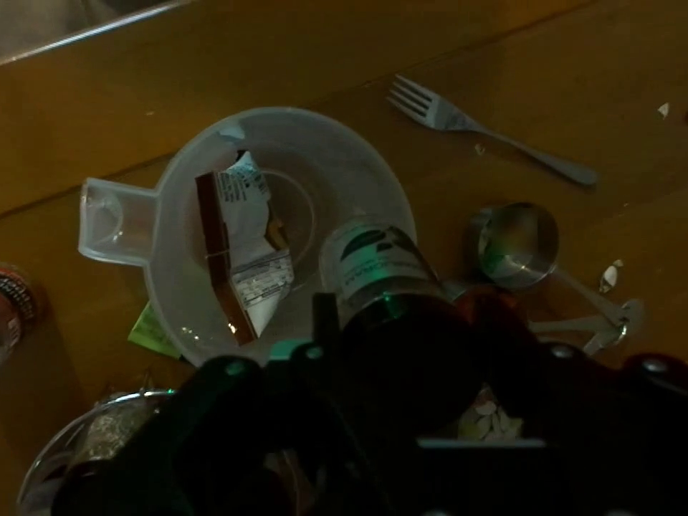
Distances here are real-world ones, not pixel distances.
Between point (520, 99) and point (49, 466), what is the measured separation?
39.9 centimetres

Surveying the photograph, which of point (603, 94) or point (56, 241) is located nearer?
point (56, 241)

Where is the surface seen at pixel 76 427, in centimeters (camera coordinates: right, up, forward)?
(-16.8, -10.6, 32.0)

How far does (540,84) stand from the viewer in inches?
15.34

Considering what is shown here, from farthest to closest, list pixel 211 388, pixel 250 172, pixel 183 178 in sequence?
pixel 250 172 → pixel 183 178 → pixel 211 388

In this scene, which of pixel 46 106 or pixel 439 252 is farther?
pixel 439 252

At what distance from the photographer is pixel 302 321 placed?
13.03 inches

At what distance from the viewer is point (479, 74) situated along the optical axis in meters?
0.377

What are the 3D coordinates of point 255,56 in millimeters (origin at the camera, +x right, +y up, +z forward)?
(-58, 131, 340)

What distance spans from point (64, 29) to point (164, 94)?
3.057 ft

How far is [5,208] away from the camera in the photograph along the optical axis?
0.323m

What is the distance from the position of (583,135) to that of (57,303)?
0.396m

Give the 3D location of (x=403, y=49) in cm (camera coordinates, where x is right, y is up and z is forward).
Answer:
(4.0, 14.2, 36.2)

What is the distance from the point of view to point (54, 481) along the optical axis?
0.299 m

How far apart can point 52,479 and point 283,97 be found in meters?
0.278

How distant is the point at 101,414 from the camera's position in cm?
31.8

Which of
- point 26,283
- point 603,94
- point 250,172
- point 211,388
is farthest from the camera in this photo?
point 603,94

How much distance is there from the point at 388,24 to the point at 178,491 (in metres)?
0.339

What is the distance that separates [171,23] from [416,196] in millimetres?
200

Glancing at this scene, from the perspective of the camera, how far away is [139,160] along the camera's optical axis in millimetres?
337

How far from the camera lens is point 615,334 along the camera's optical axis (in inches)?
16.00

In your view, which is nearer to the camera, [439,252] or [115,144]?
[115,144]

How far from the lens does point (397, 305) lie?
0.523 feet
